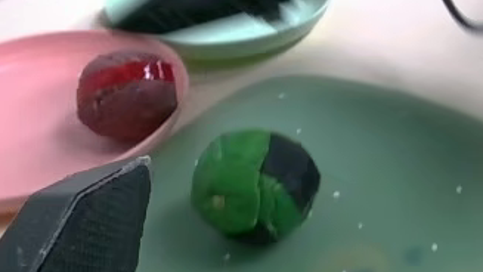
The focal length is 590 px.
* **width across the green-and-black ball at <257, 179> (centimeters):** 5.6
